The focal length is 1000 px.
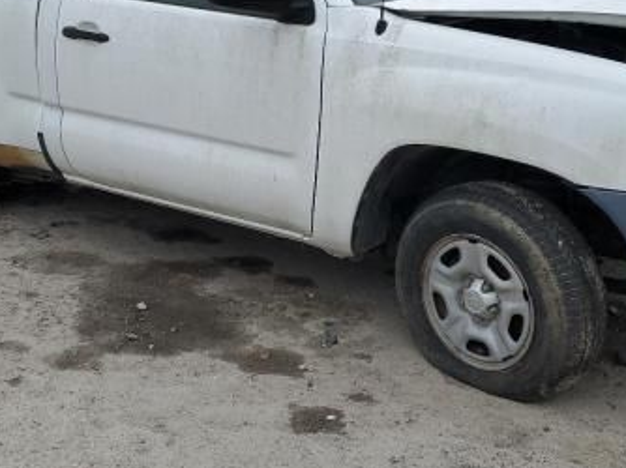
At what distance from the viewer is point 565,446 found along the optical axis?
3.41 meters

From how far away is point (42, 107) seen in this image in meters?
4.68

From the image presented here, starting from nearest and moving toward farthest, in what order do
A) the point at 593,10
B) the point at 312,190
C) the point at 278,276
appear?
the point at 593,10, the point at 312,190, the point at 278,276

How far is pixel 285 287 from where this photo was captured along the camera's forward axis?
15.4 ft

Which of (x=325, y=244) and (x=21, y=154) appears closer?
(x=325, y=244)

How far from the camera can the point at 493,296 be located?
359 centimetres

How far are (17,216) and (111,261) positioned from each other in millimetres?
922

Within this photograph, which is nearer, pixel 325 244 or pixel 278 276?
pixel 325 244

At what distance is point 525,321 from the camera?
352 cm

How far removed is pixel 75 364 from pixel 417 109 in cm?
162

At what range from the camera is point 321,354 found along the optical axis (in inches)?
159

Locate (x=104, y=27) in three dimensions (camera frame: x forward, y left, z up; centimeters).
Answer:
(431, 91, 90)

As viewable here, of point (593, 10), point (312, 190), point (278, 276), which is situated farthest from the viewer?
point (278, 276)

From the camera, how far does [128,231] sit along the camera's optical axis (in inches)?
212

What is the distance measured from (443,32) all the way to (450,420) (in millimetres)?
1362

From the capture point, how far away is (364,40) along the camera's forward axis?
3639 millimetres

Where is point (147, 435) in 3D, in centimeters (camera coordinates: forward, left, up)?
(339, 55, -67)

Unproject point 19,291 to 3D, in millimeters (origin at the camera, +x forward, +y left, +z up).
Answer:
(4555, 1325, -256)

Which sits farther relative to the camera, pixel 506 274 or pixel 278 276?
pixel 278 276

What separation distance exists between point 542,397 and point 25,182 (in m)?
3.63

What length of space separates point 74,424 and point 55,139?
167cm

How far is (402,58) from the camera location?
3.56 metres

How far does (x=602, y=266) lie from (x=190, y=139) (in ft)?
5.77
